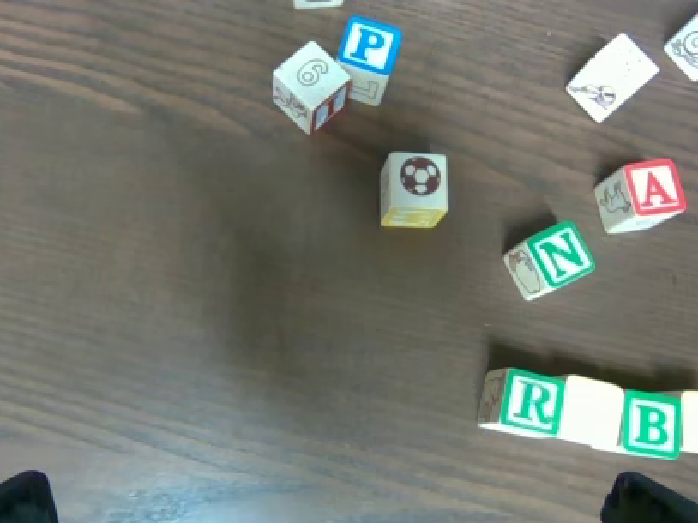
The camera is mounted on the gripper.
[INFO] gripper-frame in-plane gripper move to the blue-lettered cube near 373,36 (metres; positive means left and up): [-0.026, 0.072]
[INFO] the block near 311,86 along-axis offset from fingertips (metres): 0.239
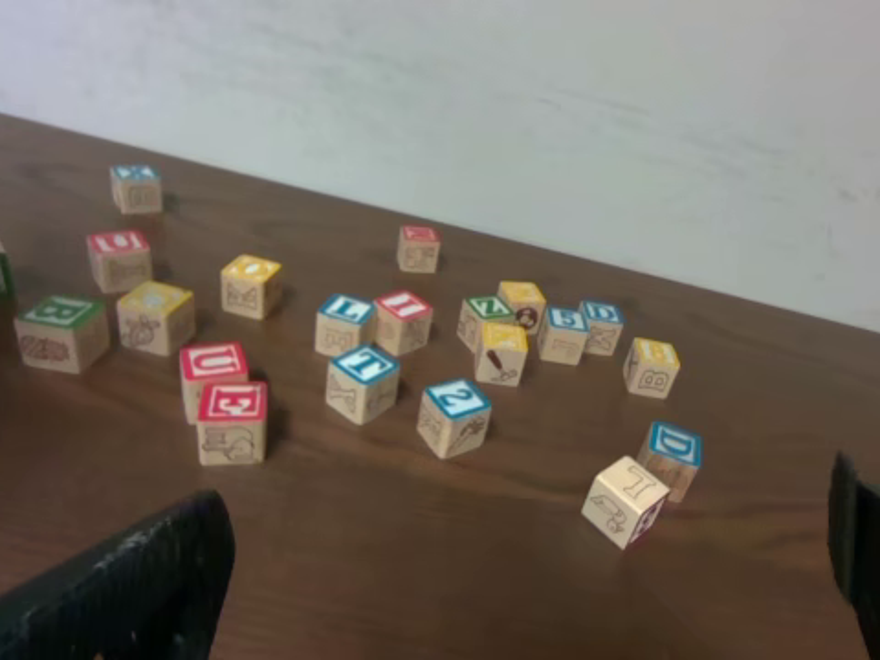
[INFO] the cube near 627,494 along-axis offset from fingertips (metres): 0.173
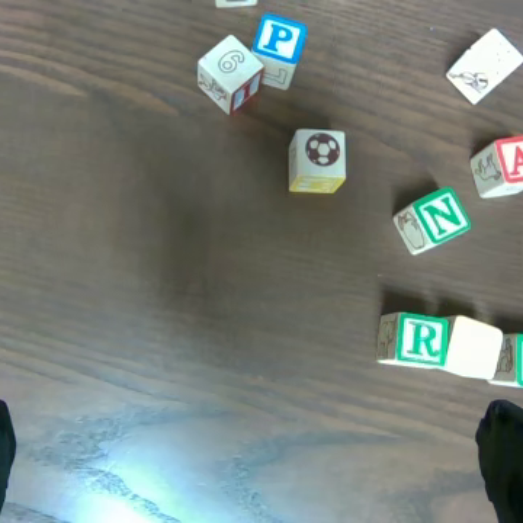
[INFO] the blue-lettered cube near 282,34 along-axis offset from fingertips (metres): 0.258
